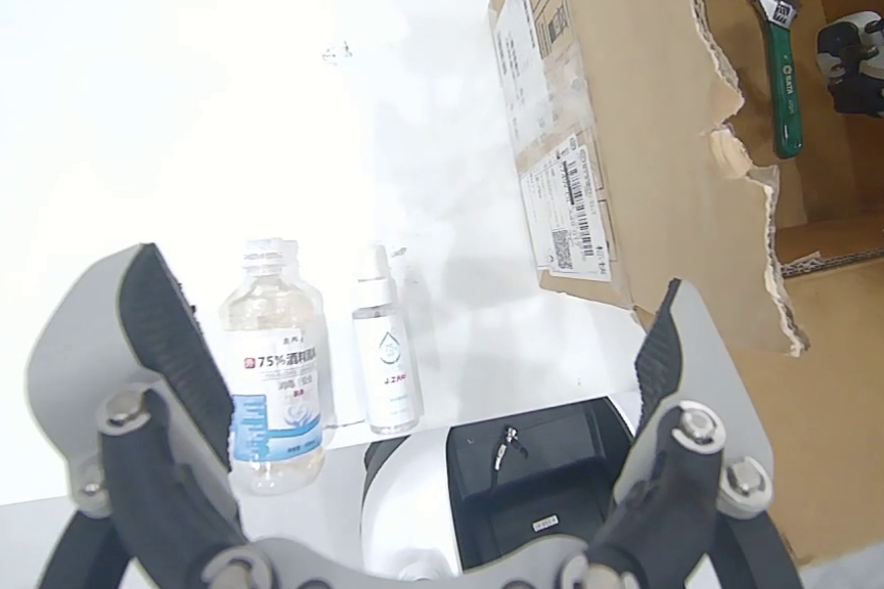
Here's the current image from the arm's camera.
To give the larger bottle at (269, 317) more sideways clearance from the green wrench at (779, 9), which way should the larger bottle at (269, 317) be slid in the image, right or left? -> Left.
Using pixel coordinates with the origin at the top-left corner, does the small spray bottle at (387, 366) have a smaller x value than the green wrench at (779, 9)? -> Yes.
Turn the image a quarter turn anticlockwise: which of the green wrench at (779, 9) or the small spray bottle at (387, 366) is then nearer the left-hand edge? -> The green wrench.
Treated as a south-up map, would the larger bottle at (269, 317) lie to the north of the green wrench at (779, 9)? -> Yes.
